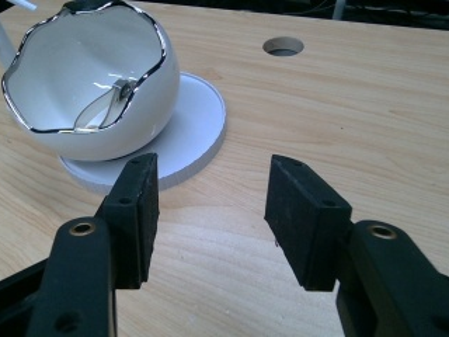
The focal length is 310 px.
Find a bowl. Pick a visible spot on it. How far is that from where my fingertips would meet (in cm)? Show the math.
Where the fingertips would meet: at (212, 191), depth ≈ 11.2 cm
Bowl: at (91, 79), depth ≈ 29.0 cm
Ahead = object depth - fingertip depth = 29.0 - 11.2 = 17.8 cm
Right of the fingertips ≈ -10.1 cm
Down from the fingertips ≈ -9.4 cm
Total distance = sqrt(ahead^2 + right^2 + down^2) = sqrt(17.8^2 + (-10.1)^2 + (-9.4)^2) = 22.5 cm
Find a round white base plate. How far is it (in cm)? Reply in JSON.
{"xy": [188, 142], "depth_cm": 27.0}
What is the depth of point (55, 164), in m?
0.292
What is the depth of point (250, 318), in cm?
18.5
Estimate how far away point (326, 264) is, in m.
0.080
